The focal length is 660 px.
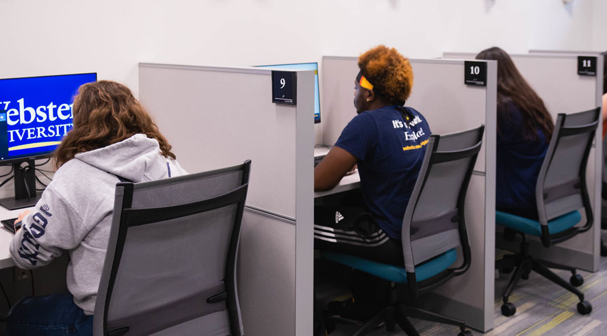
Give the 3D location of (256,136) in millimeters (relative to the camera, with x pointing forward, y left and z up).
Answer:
(2065, 147, 98)

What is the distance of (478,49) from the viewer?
4.38 metres

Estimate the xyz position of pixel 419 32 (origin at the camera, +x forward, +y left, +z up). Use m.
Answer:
(3.96, -0.69, 0.80)

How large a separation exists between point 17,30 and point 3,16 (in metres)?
0.06

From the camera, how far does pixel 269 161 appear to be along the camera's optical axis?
2.04 m

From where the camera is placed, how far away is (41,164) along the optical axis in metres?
2.37

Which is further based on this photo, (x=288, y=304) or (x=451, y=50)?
(x=451, y=50)

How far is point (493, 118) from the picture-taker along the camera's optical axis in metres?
2.61

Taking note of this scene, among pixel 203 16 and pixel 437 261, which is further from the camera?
pixel 203 16

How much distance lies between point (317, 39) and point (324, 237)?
1314mm

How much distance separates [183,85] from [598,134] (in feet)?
6.91

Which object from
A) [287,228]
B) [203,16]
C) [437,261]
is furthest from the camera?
[203,16]

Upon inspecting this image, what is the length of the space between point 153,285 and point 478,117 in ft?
5.06

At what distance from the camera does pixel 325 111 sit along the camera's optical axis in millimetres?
3400

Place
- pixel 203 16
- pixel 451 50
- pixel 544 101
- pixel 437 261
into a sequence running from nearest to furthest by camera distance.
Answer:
pixel 437 261, pixel 203 16, pixel 544 101, pixel 451 50

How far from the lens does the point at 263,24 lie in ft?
10.3

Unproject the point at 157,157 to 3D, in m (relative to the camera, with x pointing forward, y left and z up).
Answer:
(1.74, 0.38, 0.03)

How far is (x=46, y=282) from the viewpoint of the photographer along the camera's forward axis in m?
2.57

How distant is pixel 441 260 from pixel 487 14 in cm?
246

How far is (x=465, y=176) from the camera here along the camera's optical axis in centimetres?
243

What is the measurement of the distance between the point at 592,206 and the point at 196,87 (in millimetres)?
2176

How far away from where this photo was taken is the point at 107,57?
8.58 ft

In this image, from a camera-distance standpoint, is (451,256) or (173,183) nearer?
(173,183)
